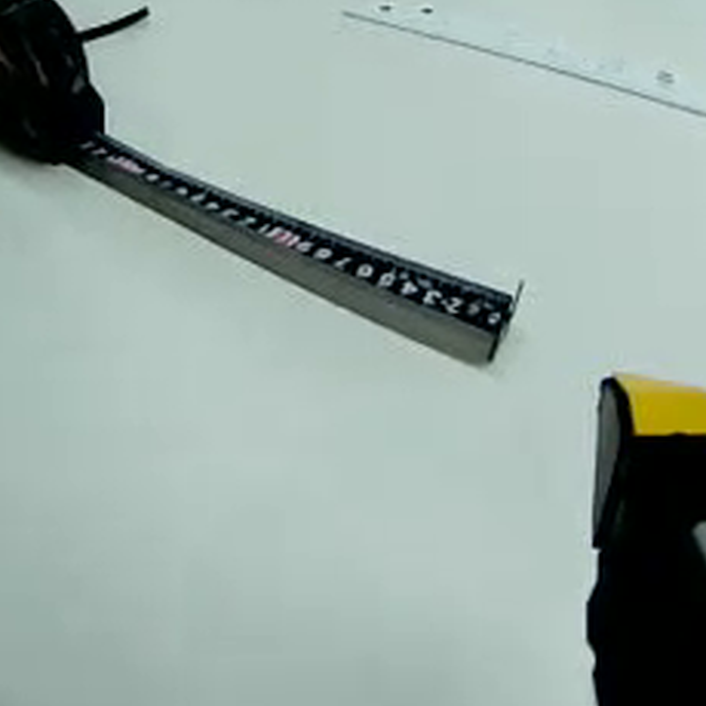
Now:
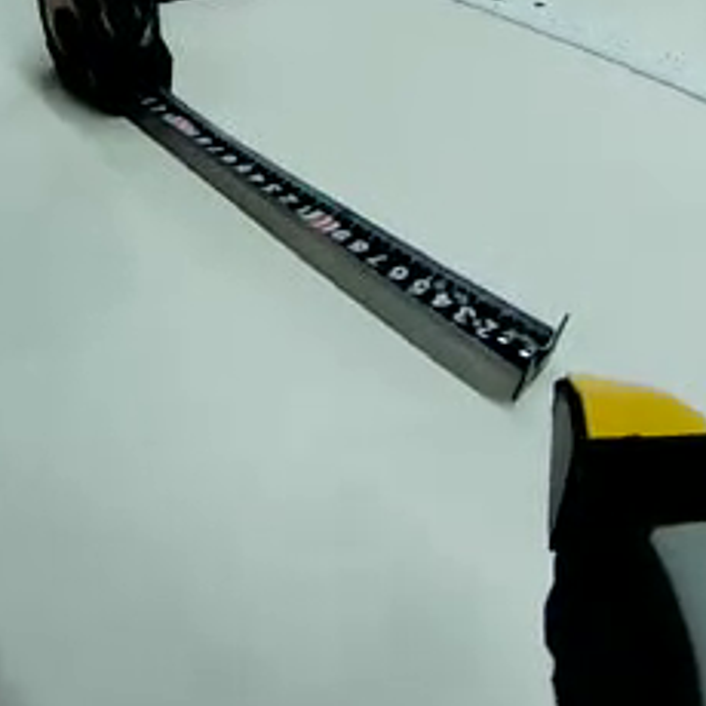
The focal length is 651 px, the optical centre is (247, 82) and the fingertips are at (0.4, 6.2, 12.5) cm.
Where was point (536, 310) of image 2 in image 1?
[492, 282]
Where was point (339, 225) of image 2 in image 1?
[299, 238]
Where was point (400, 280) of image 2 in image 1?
[368, 277]
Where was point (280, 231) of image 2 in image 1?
[241, 249]
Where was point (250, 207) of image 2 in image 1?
[206, 231]
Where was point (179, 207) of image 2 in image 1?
[129, 237]
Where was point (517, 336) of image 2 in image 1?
[482, 306]
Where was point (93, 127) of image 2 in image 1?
[30, 174]
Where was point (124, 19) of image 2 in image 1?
[56, 69]
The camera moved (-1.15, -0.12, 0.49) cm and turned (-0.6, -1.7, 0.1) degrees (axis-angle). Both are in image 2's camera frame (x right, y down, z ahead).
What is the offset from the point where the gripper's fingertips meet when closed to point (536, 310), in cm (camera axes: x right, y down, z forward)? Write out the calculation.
In image 1: (492, 282)
Lens distortion: too large to triangulate
Depth ≈ 23.0 cm
Right of the camera ≈ 11.5 cm
Down from the camera ≈ 9.1 cm
Offset = (right, down, depth) − fingertips = (11.5, 9.1, 23.0) − (0.4, 6.2, 12.5) = (11.1, 2.9, 10.5) cm
Between the fingers? no
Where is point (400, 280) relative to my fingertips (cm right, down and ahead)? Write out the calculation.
In image 1: (368, 277)
Lens distortion: too large to triangulate
Depth ≈ 23.9 cm
Right of the camera ≈ 5.9 cm
Down from the camera ≈ 7.7 cm
Offset = (right, down, depth) − fingertips = (5.9, 7.7, 23.9) − (0.4, 6.2, 12.5) = (5.5, 1.5, 11.4) cm
Between the fingers? no
